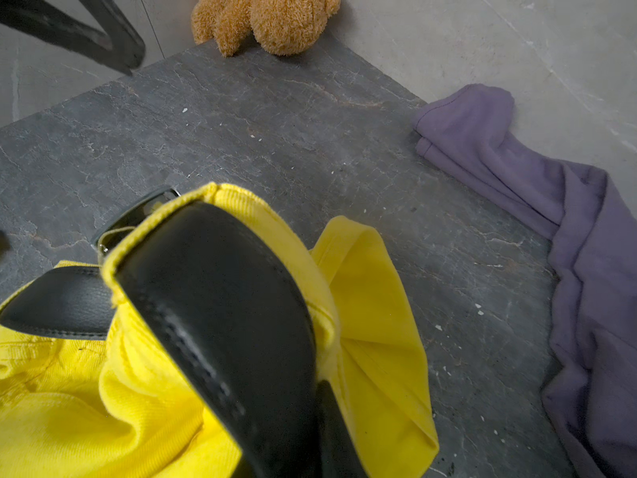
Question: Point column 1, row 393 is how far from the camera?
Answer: roughly 137 mm

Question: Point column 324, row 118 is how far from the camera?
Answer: roughly 429 mm

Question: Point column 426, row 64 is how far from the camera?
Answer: roughly 442 mm

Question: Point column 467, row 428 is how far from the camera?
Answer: roughly 256 mm

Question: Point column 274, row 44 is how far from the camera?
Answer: roughly 432 mm

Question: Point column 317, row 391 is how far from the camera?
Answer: roughly 73 mm

